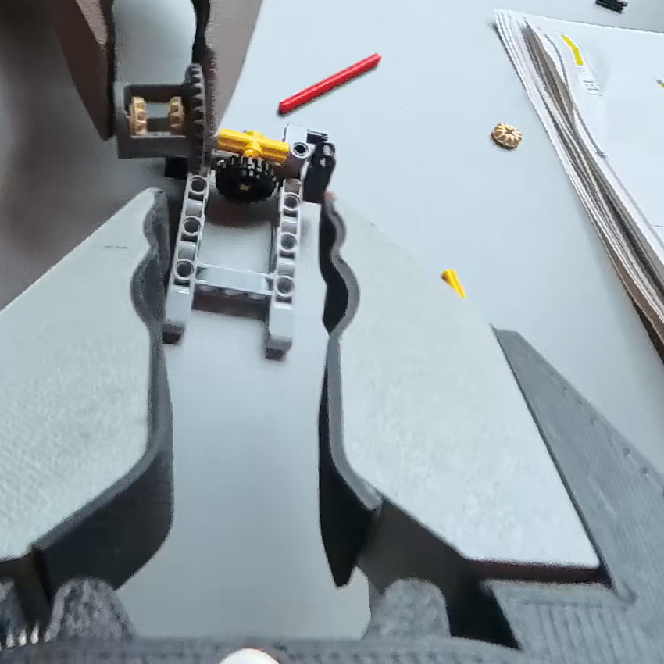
Who's closer to the camera, the point at <650, 23> or the housing @ <158, 121>? Answer in a sentence.
Of the point at <650, 23> and the housing @ <158, 121>, the camera is closer to the housing @ <158, 121>.
What's the range from the camera to the point at <190, 103>? Give it in millimetres. Answer in a sentence.
In this image, the depth of the point at <190, 103> is roughly 150 mm.
What's the distance to the point at <531, 423> from the camera position? Give it in millimetres. Answer in a sentence.
From the viewpoint of this photo, the point at <531, 423> is 85 mm away.
So how far away from us is the point at <101, 249> in this picture? Give it in millimetres. Answer in a sentence.
Looking through the camera, the point at <101, 249> is about 106 mm away.
